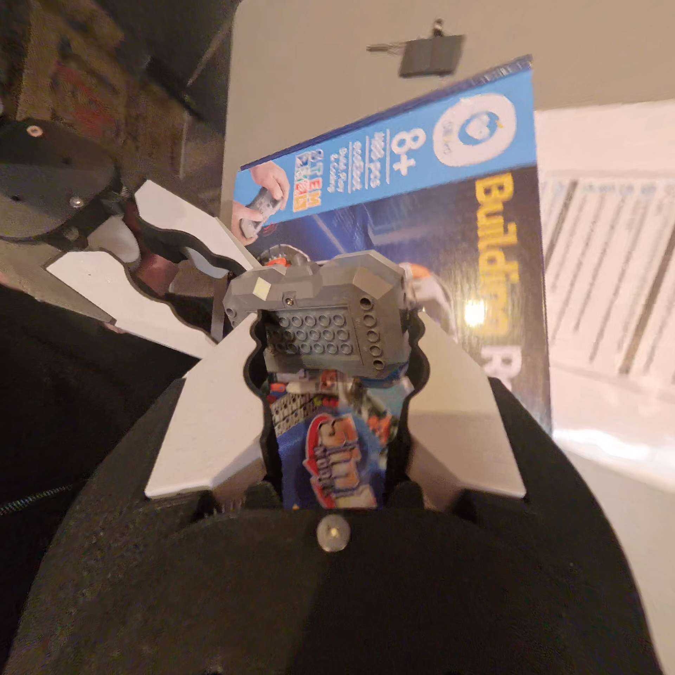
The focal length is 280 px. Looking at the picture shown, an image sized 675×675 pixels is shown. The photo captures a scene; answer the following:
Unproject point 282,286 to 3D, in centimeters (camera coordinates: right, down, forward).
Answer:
(-2.7, -2.5, 14.2)

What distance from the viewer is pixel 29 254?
14.1 cm

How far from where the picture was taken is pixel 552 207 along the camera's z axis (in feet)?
0.64

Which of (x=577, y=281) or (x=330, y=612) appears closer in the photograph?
(x=330, y=612)

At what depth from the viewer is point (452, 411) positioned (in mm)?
78

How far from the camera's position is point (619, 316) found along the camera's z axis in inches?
6.80

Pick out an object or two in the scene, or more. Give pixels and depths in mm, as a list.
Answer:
- tabletop (310, 65): 312 mm
- grey studded block (321, 321): 138 mm

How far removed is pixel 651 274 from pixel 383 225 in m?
0.16

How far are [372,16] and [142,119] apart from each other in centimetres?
229.8

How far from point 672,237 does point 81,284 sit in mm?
332

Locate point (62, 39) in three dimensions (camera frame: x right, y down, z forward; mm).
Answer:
(-1449, -1571, 1491)

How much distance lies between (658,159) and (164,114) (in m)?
2.69

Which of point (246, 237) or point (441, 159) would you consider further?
point (246, 237)

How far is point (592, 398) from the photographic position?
17.3 cm

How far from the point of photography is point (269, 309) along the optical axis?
149 mm

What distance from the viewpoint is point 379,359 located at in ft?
0.44

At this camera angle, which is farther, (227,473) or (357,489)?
(357,489)

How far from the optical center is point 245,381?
3.45 inches
